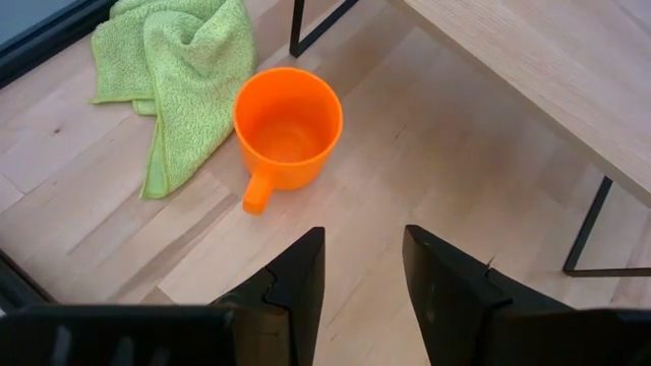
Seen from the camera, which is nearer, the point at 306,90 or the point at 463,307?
the point at 463,307

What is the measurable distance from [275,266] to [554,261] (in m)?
0.404

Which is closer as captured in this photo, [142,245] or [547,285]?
[142,245]

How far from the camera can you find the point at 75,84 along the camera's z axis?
0.324 metres

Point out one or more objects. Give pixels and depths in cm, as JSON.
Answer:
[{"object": "green cloth", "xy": [174, 70], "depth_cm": 31.6}, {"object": "bright orange mug", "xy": [287, 132], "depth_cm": 34.2}]

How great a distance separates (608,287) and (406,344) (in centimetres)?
25.4

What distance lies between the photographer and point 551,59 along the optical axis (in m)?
0.252

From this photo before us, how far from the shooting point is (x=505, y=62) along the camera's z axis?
24.2cm

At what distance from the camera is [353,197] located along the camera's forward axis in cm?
34.6

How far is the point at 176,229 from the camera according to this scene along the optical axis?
0.305 m

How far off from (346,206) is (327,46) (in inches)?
7.67

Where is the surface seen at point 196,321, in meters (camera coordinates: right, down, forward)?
(-0.014, 0.014, 0.034)

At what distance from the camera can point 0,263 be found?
262 millimetres

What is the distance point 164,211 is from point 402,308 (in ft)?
0.812

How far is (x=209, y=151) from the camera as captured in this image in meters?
0.321

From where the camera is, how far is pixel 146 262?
29.3 cm

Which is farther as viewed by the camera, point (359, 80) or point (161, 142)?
point (359, 80)

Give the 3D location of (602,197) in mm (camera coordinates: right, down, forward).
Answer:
(340, 14, 404)
